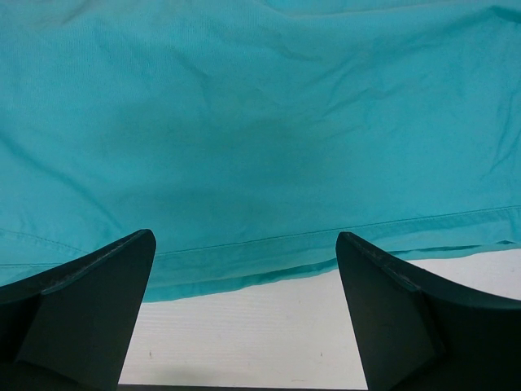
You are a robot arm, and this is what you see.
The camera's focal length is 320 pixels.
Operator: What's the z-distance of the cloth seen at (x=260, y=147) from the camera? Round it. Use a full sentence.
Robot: The range from the camera to the cloth seen at (x=260, y=147) is 0.25m.
